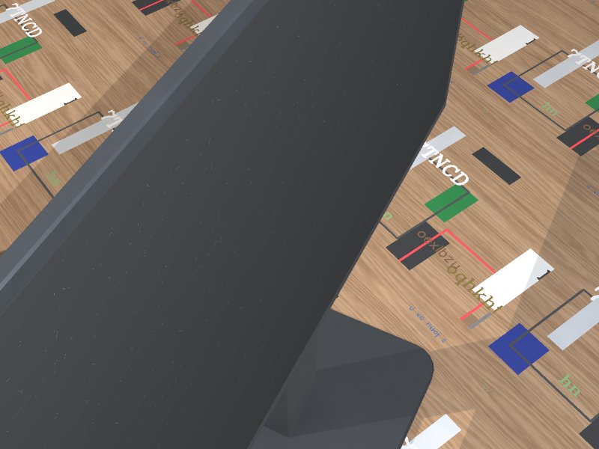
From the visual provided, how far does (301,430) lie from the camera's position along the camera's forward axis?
737 mm

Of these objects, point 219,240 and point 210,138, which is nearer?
point 210,138

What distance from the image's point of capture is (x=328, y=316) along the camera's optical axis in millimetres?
810

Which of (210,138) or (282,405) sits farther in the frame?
(282,405)

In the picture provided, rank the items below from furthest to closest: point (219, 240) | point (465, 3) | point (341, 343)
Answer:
point (465, 3) → point (341, 343) → point (219, 240)

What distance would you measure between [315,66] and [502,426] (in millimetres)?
449

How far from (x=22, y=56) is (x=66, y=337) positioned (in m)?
0.86

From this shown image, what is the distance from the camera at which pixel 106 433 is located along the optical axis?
1.156 ft

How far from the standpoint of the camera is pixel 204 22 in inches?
43.53

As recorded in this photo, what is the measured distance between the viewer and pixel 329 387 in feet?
2.50

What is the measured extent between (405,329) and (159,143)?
0.55 metres

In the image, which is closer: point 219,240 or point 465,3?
point 219,240

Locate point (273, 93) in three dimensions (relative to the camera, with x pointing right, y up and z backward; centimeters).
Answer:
(-1.2, 6.0, -38.7)

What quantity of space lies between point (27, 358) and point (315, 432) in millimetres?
494

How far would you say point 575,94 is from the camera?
3.335ft

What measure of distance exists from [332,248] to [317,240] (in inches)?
1.80

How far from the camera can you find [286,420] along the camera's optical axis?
0.71m

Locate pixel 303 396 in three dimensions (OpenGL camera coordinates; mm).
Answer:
(4, -149, -729)

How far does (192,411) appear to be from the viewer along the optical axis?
17.41 inches

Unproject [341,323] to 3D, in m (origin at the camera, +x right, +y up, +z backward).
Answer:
(0.040, -0.095, -0.805)

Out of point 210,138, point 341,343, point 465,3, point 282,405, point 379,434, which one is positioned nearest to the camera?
point 210,138

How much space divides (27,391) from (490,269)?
2.106ft

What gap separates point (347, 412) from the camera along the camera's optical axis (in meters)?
0.75
